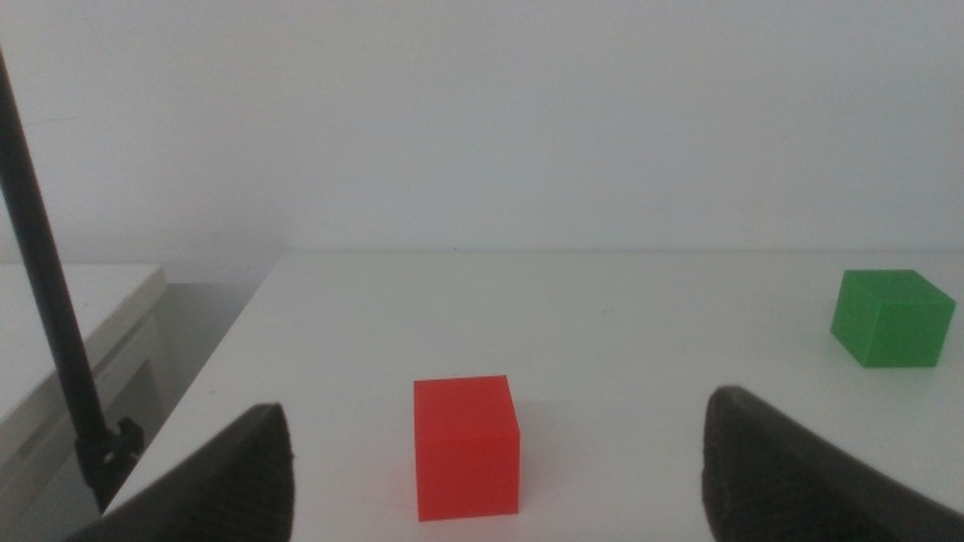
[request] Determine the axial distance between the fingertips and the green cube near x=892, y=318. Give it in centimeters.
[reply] 32.2 centimeters.
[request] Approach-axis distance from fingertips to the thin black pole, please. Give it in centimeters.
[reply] 31.0 centimeters.
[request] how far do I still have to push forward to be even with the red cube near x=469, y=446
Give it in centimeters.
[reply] 18.3 centimeters.
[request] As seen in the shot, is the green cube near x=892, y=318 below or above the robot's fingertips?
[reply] Above.
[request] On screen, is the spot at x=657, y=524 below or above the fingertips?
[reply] Below.
